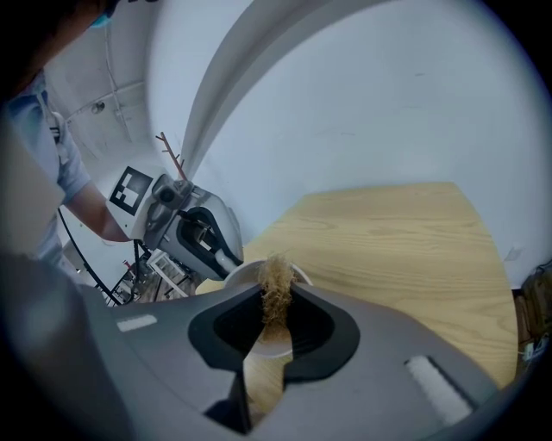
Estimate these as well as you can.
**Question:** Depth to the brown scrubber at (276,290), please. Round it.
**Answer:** 0.09 meters.

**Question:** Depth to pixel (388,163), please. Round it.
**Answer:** 0.33 meters.

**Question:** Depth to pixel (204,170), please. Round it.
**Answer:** 1.23 meters.

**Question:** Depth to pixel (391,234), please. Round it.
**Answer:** 0.21 meters.

